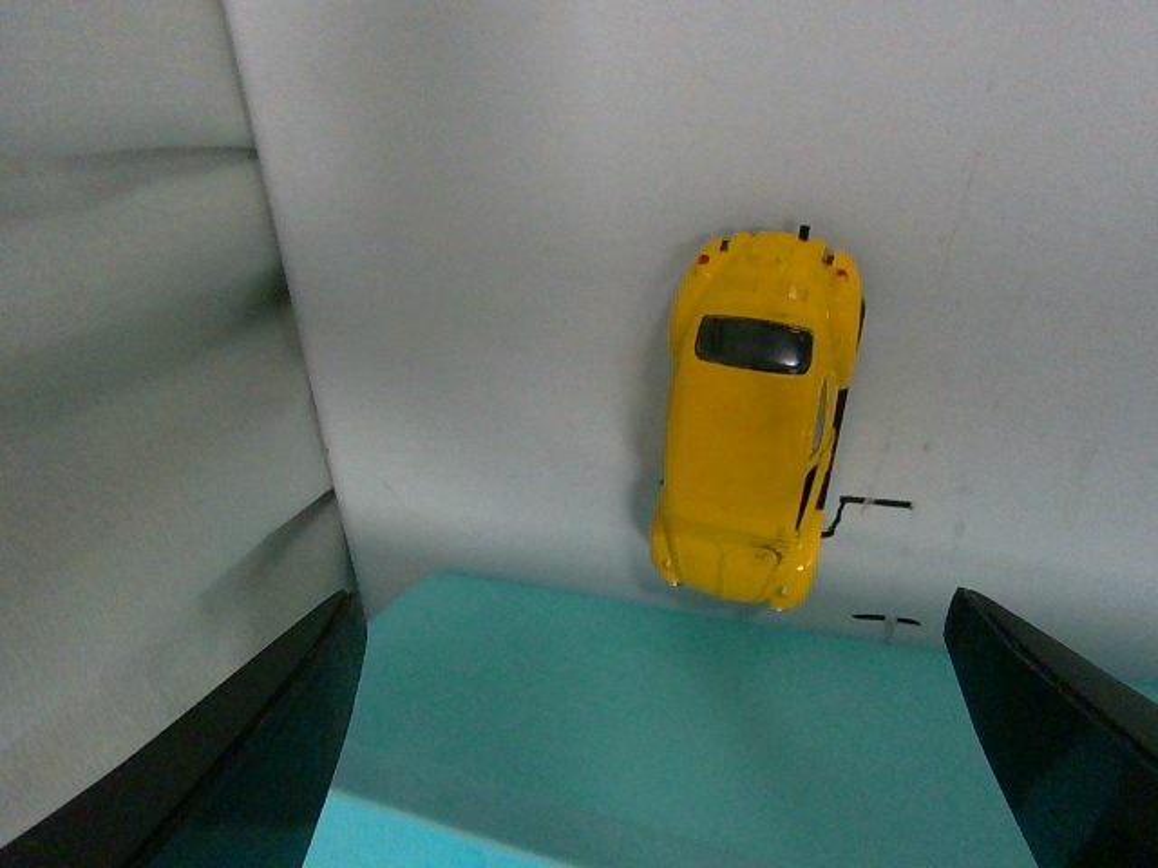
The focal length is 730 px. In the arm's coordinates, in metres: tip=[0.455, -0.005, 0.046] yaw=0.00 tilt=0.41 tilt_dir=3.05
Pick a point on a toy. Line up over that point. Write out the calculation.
Toy: pixel (769, 308)
Spot straight below the gripper: (752, 392)
Gap right in the image ≈ -0.001 m
Gap up in the image ≈ 0.016 m
Image right, in the arm's axes = (cos(yaw), sin(yaw)) = (cos(0.00), sin(0.00)) = (1.000, 0.000)
Image up, in the arm's axes = (-sin(yaw), cos(yaw)) = (0.000, 1.000)
Move = gap right × image right + gap up × image up = -0.001 × (1.000, 0.000) + 0.016 × (0.000, 1.000) = (-0.001, 0.016) m
Target = tip + move = (0.455, -0.005) + (-0.001, 0.016) = (0.454, 0.011) m
Distance to move = √((-0.001)² + 0.016²) = 0.016 m
Lined up before moving (within 0.02 m)? 0.016 < 0.02, so yes
